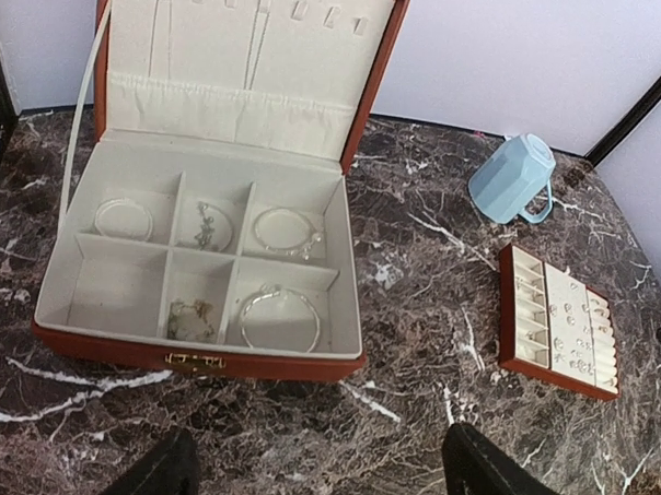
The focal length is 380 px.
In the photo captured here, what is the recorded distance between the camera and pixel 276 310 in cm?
30.6

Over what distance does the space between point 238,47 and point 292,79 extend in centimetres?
5.2

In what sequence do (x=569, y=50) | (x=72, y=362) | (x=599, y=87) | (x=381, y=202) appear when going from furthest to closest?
(x=599, y=87) > (x=569, y=50) > (x=381, y=202) > (x=72, y=362)

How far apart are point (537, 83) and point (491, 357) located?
48.8 centimetres

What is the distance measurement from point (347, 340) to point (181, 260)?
0.470 ft

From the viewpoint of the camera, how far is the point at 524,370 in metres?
0.353

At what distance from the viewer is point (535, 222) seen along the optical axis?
48.3 centimetres

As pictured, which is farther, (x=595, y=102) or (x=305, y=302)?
(x=595, y=102)

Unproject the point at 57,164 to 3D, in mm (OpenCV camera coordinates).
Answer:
(-282, -88, 312)

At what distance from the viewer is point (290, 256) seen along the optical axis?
34.0cm

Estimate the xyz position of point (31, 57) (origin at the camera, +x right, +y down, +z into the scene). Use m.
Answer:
(-0.342, -0.222, 0.297)

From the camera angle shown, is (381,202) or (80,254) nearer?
(80,254)

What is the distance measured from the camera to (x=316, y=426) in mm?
271

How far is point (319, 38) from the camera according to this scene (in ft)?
0.868

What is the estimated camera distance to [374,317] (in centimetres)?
34.0

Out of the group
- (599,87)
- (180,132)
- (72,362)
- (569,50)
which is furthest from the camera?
(599,87)

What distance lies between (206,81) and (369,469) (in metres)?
0.340

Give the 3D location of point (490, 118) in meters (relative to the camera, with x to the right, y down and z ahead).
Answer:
(0.290, -0.231, 0.609)

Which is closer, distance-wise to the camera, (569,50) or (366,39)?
(366,39)

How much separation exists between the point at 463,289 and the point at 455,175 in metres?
0.184

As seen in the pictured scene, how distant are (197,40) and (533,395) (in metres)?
0.469

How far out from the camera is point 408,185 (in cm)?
45.5

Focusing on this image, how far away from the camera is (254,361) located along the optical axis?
23.0cm
